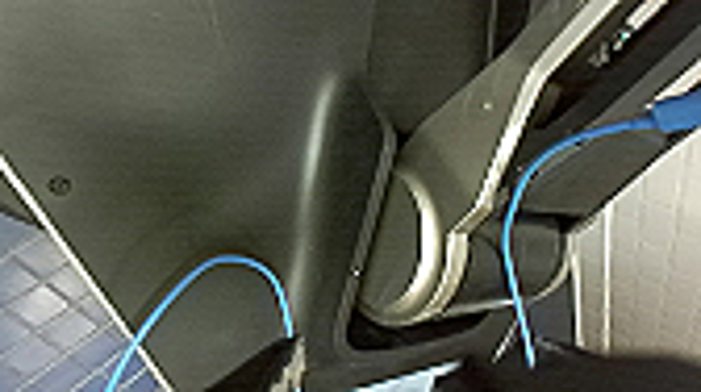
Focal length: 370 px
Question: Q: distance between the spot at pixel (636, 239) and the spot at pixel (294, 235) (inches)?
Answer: 48.4

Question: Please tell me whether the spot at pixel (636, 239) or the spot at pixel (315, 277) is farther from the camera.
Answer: spot at pixel (636, 239)

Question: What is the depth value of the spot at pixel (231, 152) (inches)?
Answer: 9.3

